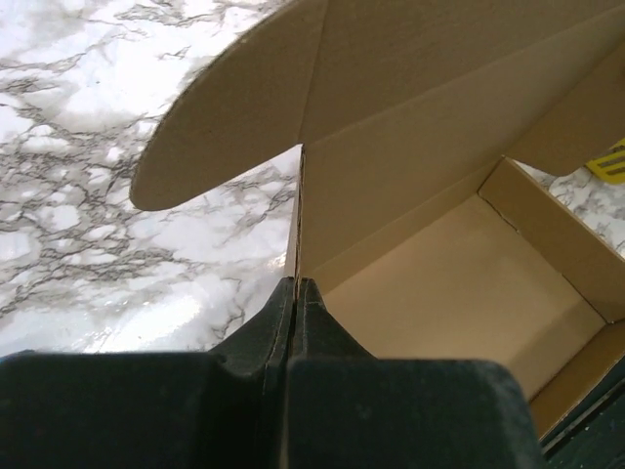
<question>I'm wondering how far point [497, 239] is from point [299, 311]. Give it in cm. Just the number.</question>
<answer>36.0</answer>
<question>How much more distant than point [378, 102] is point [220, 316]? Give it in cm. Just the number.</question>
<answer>19.7</answer>
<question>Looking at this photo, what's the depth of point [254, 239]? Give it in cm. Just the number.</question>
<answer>35.2</answer>
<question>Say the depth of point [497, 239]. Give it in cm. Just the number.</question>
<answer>40.6</answer>
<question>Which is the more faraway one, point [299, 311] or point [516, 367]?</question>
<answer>point [516, 367]</answer>
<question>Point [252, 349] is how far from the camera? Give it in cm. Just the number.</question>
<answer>8.0</answer>
